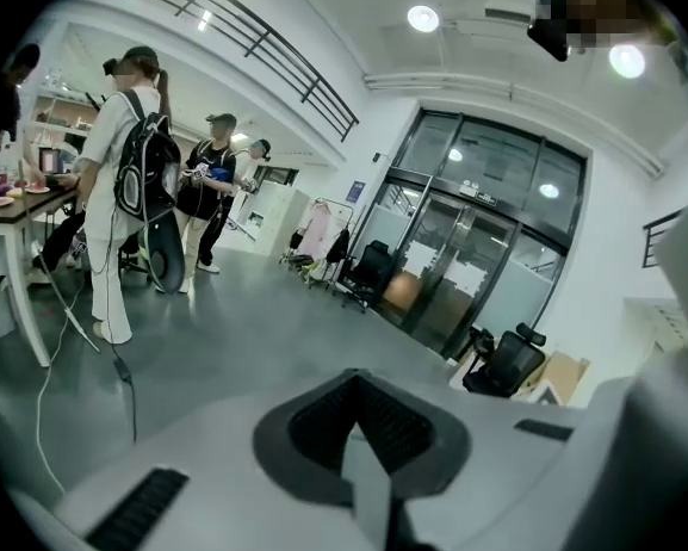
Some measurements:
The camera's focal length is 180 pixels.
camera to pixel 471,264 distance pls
2.39m.
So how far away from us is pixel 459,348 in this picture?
2.37m.
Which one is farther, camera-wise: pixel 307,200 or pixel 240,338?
Pixel 307,200.
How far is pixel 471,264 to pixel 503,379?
1.72m.
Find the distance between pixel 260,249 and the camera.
3.69m.
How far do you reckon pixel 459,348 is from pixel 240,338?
2.93m.
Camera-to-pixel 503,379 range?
1.26m.
